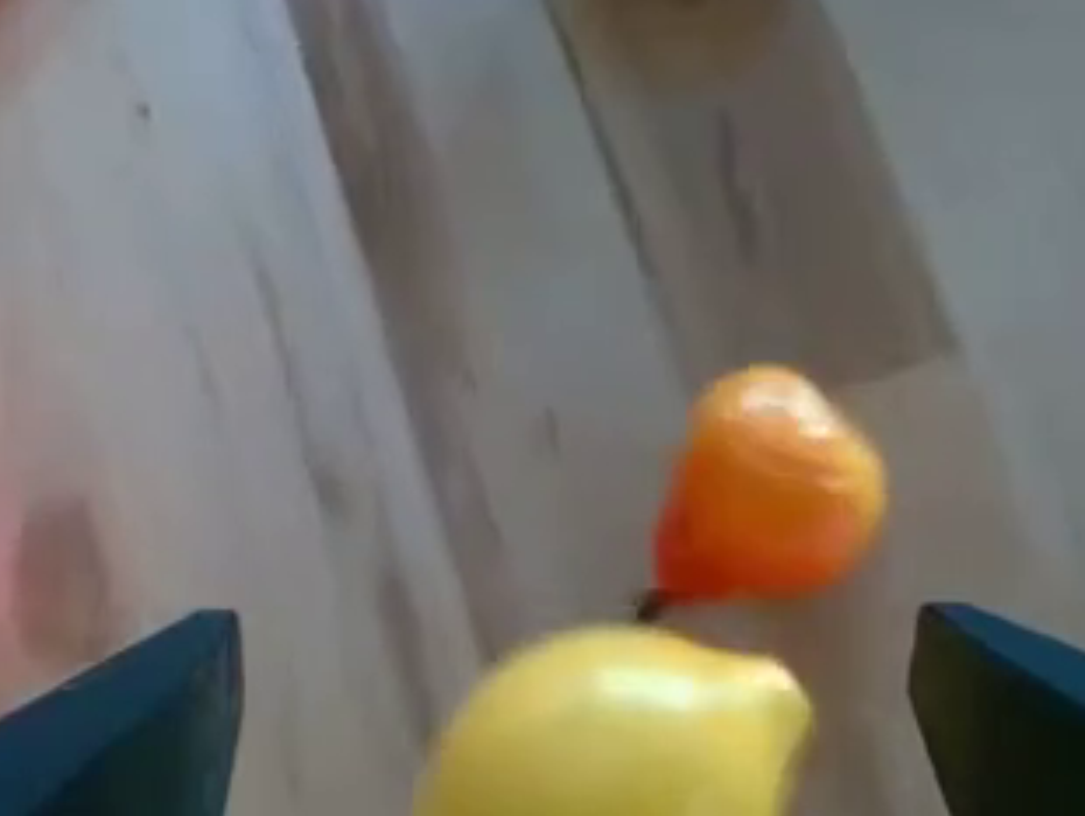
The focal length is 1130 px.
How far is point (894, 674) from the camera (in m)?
0.17
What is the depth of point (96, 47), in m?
0.21
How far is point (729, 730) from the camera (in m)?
0.14
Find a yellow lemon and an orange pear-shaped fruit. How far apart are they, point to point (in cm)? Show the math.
Yellow lemon: pixel (600, 796), depth ~ 13.6 cm
Orange pear-shaped fruit: pixel (768, 488), depth ~ 15.5 cm
Difference across the image ~ 4.4 cm
Depth difference = 15.5 - 13.6 = 1.9 cm
Total distance = sqrt(difference across the image**2 + depth difference**2) = sqrt(4.4**2 + 1.9**2) = 4.8 cm
